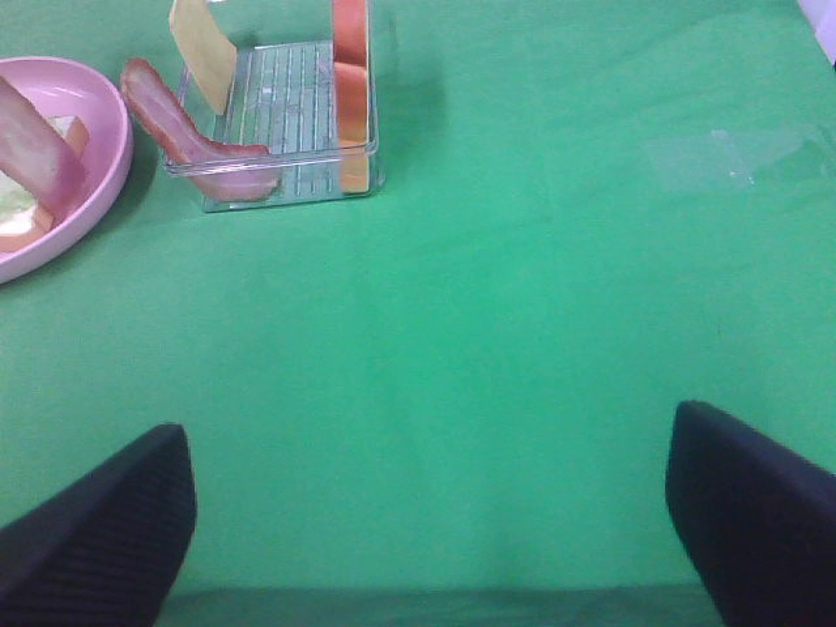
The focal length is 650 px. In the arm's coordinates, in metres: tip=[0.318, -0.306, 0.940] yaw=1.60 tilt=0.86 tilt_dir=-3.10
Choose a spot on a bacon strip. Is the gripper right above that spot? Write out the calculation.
Bacon strip: pixel (154, 105)
Going straight down, the gripper lands at: (412, 570)
Offset right in the image ≈ -0.153 m
Offset up in the image ≈ 0.252 m
Image right, in the arm's axes = (cos(yaw), sin(yaw)) = (cos(1.60), sin(1.60)) = (-0.029, 1.000)
Image up, in the arm's axes = (-sin(yaw), cos(yaw)) = (-1.000, -0.029)
Move = offset right × image right + offset up × image up = -0.153 × (-0.029, 1.000) + 0.252 × (-1.000, -0.029) = (-0.248, -0.160) m
New position = tip + move = (0.318, -0.306) + (-0.248, -0.160) = (0.070, -0.466) m
Length of the move = √((-0.248)² + (-0.160)²) = 0.295 m
Lined up (within 0.02 m)? 0.295 ≥ 0.02, so no
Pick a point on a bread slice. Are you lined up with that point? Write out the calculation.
Bread slice: pixel (24, 221)
Going straight down, the gripper lands at: (412, 570)
Offset right in the image ≈ -0.240 m
Offset up in the image ≈ 0.202 m
Image right, in the arm's axes = (cos(yaw), sin(yaw)) = (cos(1.60), sin(1.60)) = (-0.029, 1.000)
Image up, in the arm's axes = (-sin(yaw), cos(yaw)) = (-1.000, -0.029)
Move = offset right × image right + offset up × image up = -0.240 × (-0.029, 1.000) + 0.202 × (-1.000, -0.029) = (-0.195, -0.246) m
New position = tip + move = (0.318, -0.306) + (-0.195, -0.246) = (0.123, -0.552) m
Length of the move = √((-0.195)² + (-0.246)²) = 0.314 m
Lined up (within 0.02 m)? 0.314 ≥ 0.02, so no
